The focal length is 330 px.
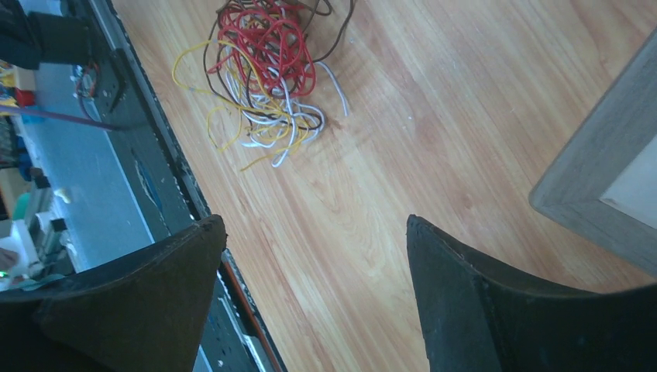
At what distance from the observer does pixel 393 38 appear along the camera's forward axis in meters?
0.21

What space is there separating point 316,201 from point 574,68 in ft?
0.62

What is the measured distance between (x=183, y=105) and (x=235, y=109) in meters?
0.10

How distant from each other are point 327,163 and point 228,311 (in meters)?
0.25

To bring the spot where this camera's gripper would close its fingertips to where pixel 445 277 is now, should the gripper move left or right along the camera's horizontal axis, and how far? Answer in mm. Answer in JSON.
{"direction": "right", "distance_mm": 42}

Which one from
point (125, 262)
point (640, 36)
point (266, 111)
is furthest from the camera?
point (266, 111)

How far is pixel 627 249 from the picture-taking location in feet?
0.47

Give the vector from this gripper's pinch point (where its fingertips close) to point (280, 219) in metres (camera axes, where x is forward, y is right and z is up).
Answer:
(0.164, -0.036, -0.016)

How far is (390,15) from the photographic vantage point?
0.21m

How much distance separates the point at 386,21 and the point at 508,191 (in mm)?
129

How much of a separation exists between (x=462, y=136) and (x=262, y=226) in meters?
0.21

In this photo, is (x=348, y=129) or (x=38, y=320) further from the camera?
(x=348, y=129)

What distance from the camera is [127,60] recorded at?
0.43 meters

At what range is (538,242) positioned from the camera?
18.5 centimetres

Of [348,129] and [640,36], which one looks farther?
[348,129]

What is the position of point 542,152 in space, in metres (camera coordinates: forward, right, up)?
(0.175, 0.116, 0.017)

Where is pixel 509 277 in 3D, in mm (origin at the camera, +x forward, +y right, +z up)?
(77, 43, -22)

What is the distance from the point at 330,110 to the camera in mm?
254

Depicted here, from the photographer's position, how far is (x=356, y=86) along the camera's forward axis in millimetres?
236

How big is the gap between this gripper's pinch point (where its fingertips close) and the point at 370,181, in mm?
105

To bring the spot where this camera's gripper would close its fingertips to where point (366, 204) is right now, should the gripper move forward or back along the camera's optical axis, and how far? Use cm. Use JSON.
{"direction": "forward", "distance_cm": 10.1}

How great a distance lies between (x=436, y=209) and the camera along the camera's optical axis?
0.22 m

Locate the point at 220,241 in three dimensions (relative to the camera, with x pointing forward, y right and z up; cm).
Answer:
(14.5, -4.6, -2.5)

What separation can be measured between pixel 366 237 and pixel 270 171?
111 millimetres

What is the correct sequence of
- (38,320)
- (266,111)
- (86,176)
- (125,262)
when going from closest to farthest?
(38,320), (125,262), (266,111), (86,176)

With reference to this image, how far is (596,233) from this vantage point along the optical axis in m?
0.15
